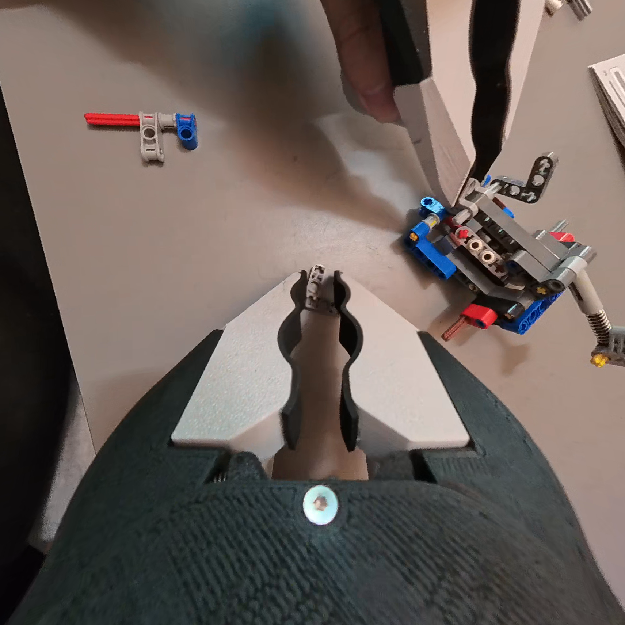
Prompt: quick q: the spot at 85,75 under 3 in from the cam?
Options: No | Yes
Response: No

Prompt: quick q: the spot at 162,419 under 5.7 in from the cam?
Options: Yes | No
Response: Yes

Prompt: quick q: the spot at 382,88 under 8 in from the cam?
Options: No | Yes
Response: Yes

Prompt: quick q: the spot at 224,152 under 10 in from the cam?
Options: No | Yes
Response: Yes

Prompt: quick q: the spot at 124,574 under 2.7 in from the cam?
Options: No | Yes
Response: Yes

